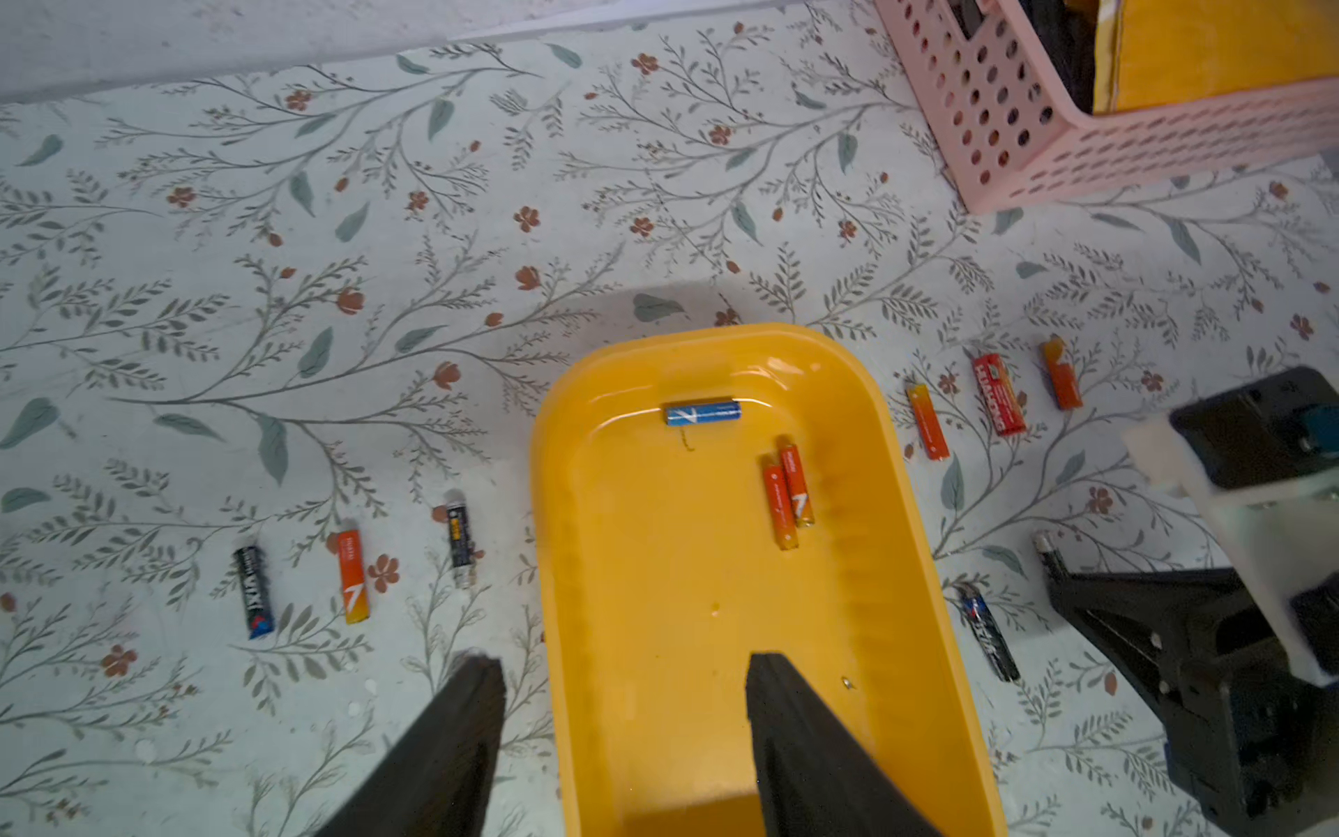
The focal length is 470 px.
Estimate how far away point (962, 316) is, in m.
0.30
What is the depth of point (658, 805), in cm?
22.2
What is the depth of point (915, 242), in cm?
30.8
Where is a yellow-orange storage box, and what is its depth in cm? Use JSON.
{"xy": [687, 616], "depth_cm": 24.3}
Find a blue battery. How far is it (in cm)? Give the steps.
Pixel: (701, 412)
Endpoints: (664, 416), (741, 409)
Span in pixels = √((741 - 664)² + (416 - 409)²) = 77 px
Actual span ≈ 4.4 cm
Distance from the camera = focal length · actual span / span in pixels = 470 · 4.4 / 77 = 26.9 cm
